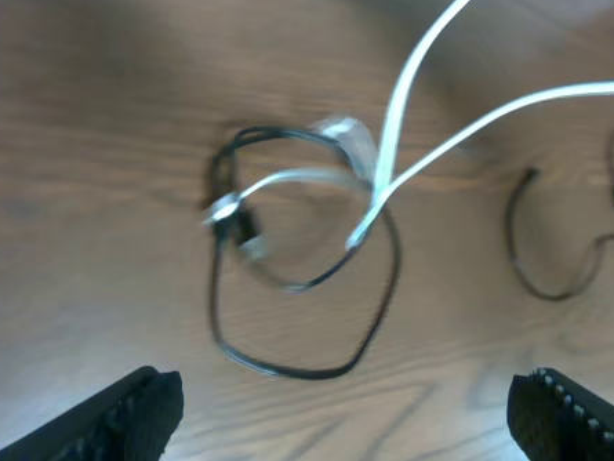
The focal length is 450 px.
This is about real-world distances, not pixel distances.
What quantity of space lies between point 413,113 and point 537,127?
22.1 cm

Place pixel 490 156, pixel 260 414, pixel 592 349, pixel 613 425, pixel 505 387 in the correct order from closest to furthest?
pixel 613 425
pixel 260 414
pixel 505 387
pixel 490 156
pixel 592 349

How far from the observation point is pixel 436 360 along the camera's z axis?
1.365 feet

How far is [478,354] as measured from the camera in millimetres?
445

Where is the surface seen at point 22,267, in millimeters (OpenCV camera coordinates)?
(-163, 21, 273)

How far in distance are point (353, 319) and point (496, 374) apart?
191mm

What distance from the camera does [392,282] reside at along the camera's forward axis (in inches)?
15.89

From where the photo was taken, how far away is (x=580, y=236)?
0.57 metres

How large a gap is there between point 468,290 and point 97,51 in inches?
15.01

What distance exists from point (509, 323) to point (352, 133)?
272 millimetres

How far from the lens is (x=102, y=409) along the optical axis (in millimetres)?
77

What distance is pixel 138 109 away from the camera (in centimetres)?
31.8

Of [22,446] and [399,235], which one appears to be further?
[399,235]

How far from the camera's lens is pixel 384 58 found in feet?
1.44

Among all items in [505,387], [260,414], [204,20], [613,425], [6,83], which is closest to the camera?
[613,425]

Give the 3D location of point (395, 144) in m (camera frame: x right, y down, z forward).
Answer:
(0.087, -0.083, 0.430)

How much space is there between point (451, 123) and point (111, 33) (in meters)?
0.33

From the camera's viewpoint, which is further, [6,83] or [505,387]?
[505,387]

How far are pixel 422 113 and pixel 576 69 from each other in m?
0.35

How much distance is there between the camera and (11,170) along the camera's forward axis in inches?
10.91

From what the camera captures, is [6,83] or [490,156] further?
[490,156]

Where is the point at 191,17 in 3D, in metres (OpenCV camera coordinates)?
(-0.086, -0.160, 0.346)

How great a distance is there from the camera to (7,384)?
261 millimetres
